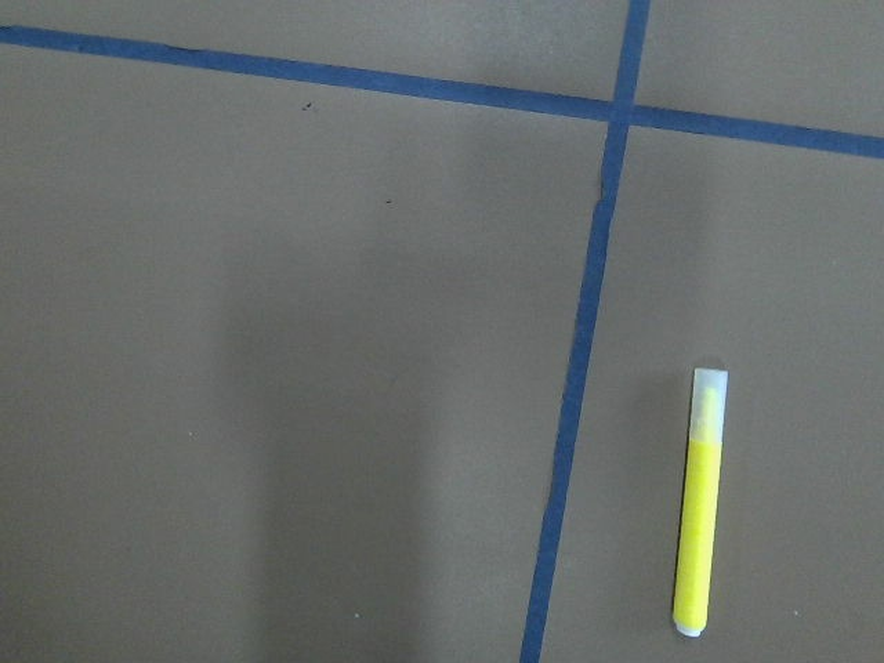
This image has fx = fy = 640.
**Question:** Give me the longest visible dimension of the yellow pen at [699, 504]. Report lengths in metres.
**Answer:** 0.137 metres.

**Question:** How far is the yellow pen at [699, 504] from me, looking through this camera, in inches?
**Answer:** 12.6 inches.

